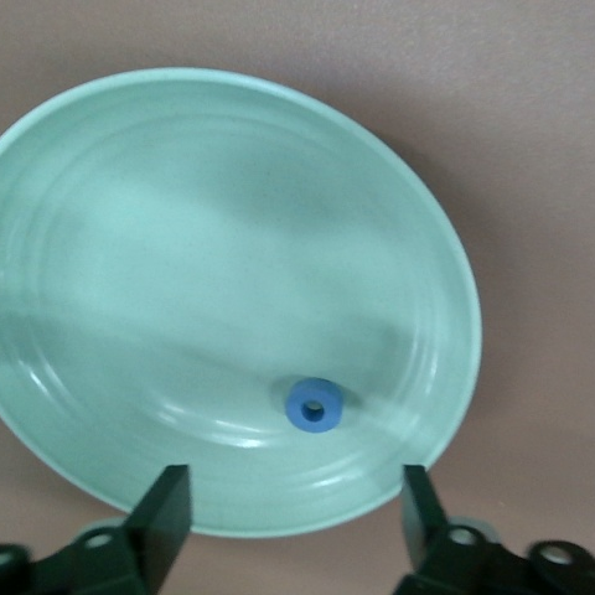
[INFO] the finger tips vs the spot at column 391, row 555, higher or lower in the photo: higher
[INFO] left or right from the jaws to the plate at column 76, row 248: left
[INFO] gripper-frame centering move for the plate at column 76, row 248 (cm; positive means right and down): (-9, -8)
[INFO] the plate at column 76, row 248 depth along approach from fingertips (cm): 3
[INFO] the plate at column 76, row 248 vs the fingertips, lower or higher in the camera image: higher
